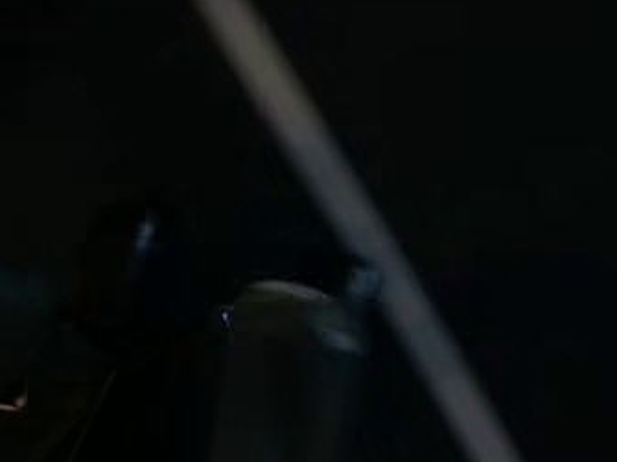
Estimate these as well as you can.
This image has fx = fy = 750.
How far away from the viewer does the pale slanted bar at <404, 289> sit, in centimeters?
57.8

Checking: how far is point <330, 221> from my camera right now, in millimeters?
586

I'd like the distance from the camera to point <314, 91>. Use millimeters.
582

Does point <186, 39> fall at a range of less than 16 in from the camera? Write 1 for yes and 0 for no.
0

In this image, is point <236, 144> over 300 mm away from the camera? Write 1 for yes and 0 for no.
1

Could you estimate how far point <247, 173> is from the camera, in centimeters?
59.8

